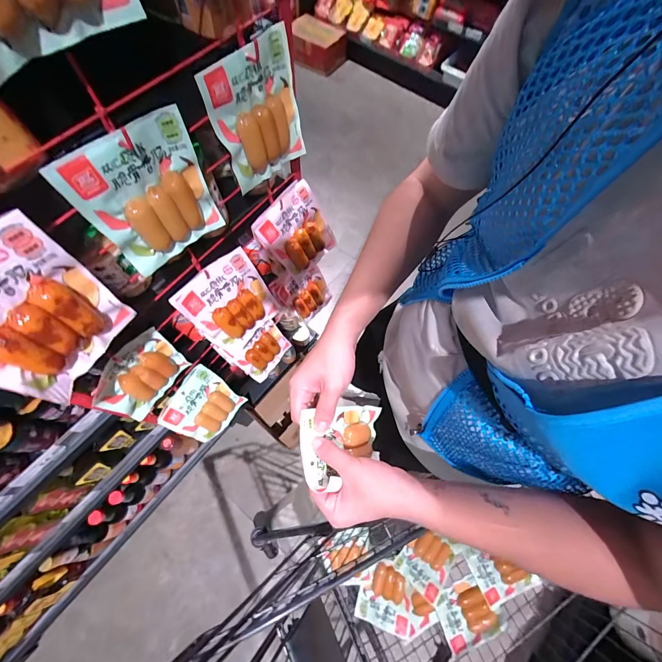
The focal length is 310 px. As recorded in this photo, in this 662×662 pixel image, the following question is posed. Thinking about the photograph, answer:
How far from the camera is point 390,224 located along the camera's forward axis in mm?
408

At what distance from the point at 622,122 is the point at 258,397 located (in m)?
1.192

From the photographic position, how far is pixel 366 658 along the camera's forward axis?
73.5cm

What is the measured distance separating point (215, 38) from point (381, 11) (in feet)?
8.195

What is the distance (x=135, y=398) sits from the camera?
488 mm

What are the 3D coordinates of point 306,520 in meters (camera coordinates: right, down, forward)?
(-0.098, 0.740, 1.207)

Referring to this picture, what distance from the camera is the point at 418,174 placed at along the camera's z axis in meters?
0.392

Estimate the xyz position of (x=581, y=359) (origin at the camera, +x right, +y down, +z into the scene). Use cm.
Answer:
(14.3, 1.6, 17.7)

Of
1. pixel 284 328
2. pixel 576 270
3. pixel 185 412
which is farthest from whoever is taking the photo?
pixel 284 328

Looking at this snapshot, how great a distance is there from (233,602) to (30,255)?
1327 millimetres

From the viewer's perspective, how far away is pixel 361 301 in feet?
1.275

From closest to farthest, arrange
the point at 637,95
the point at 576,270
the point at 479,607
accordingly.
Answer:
the point at 637,95, the point at 576,270, the point at 479,607

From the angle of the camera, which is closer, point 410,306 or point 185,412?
point 410,306

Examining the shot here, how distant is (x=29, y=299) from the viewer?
10.52 inches

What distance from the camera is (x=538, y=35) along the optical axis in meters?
0.197

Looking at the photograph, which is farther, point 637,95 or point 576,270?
point 576,270

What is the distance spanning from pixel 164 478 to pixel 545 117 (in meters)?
1.296

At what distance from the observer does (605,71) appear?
158 millimetres

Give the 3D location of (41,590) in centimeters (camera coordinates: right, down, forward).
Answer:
(-82.6, 73.9, 88.2)

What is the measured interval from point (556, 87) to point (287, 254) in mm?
434

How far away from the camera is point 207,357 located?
662 mm

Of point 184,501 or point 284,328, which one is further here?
point 184,501

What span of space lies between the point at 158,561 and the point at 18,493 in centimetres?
78.6
